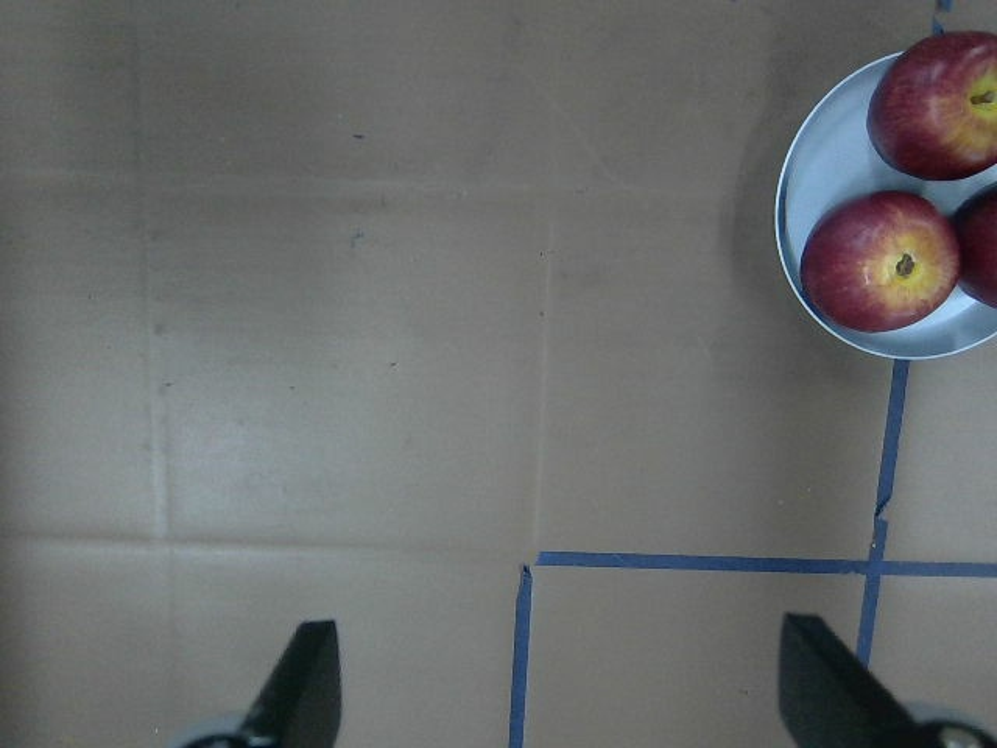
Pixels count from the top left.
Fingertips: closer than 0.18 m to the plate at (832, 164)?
no
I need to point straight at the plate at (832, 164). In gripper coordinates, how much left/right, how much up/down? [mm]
right 191, up 161
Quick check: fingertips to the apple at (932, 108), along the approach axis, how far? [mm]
233
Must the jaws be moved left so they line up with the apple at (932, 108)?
no
